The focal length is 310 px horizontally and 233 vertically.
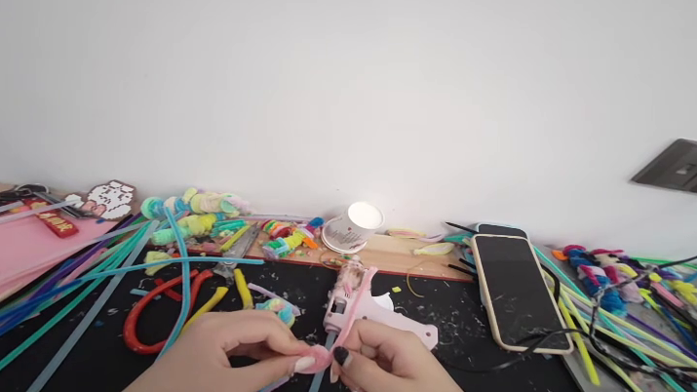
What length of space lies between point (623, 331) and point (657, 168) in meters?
0.267

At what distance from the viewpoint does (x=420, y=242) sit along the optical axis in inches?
19.40

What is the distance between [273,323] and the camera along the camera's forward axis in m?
0.252

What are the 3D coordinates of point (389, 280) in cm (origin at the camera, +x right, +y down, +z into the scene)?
(5.3, 13.9, 41.5)

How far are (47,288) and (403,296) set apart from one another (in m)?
0.354

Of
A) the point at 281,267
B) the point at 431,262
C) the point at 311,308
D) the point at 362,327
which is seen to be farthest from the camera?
the point at 431,262

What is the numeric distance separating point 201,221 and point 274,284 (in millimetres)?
142

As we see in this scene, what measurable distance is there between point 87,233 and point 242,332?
0.285 metres

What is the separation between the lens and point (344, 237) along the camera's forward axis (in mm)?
408

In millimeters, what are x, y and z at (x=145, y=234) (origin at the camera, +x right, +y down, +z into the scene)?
(-235, 57, 378)

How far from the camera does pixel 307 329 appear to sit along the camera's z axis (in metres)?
0.335

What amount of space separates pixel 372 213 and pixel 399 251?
107 millimetres

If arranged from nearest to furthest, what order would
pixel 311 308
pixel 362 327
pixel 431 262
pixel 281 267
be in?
pixel 362 327 < pixel 311 308 < pixel 281 267 < pixel 431 262

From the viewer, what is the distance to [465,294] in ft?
1.363

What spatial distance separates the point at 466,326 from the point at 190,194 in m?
0.394

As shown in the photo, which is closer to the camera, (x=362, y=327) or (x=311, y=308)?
(x=362, y=327)

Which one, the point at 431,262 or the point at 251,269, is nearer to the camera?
the point at 251,269

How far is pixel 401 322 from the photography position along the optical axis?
33.5 centimetres

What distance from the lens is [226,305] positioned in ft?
1.124

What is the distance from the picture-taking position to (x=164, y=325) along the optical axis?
0.317m

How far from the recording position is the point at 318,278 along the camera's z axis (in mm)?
396

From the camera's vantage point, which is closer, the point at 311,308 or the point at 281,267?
the point at 311,308

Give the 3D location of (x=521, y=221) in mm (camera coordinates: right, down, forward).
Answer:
(281, 53, 505)
